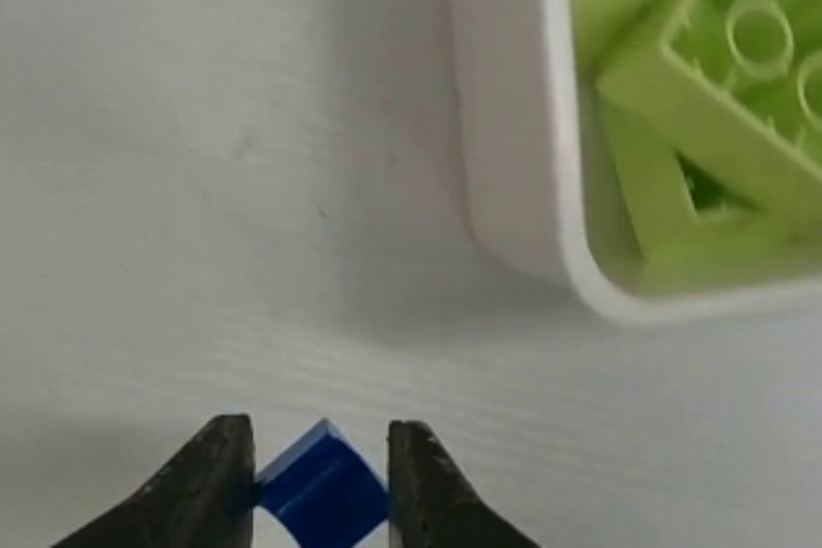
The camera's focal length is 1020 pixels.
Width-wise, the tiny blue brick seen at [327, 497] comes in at 1.6 centimeters.
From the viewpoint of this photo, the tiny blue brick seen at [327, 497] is 15.4 centimeters away.
